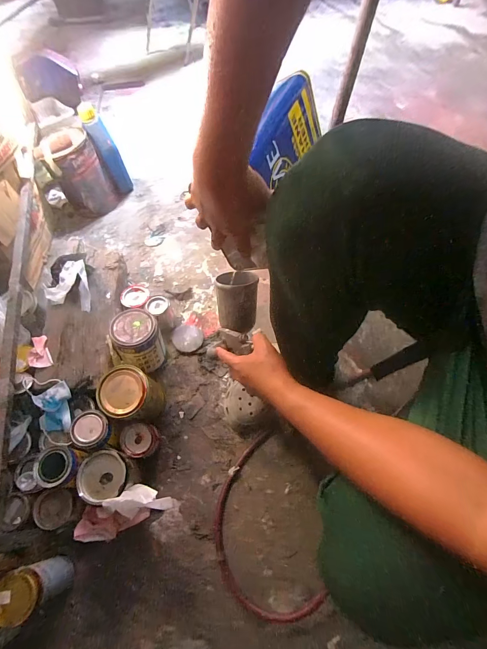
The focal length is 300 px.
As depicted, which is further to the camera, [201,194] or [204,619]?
[204,619]

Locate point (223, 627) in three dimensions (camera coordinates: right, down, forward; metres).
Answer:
(-0.038, 0.543, 0.457)

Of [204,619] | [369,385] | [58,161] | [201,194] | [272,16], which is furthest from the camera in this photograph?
[58,161]

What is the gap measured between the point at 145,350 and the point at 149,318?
0.239 feet

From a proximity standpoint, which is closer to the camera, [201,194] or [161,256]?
[201,194]

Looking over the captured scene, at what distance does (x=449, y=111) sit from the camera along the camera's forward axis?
139.2cm

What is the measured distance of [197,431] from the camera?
64.1 cm

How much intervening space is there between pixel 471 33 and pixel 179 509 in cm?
235.3

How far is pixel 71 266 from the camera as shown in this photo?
662 millimetres

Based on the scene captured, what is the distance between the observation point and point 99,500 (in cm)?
45.6

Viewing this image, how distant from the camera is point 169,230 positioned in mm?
992

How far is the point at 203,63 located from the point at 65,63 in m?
0.654

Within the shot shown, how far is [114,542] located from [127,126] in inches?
66.36

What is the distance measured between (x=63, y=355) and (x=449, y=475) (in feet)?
2.174

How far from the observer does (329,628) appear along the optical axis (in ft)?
1.561

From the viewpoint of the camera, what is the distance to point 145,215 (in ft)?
3.382

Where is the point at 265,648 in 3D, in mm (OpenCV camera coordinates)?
(35, 563, 446)

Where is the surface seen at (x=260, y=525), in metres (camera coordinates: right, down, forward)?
(0.028, 0.407, 0.547)

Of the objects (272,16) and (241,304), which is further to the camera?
(241,304)

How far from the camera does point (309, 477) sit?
617mm

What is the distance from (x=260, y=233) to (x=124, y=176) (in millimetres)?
836

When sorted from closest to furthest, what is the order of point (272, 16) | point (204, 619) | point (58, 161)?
1. point (272, 16)
2. point (204, 619)
3. point (58, 161)

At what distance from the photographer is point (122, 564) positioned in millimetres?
487
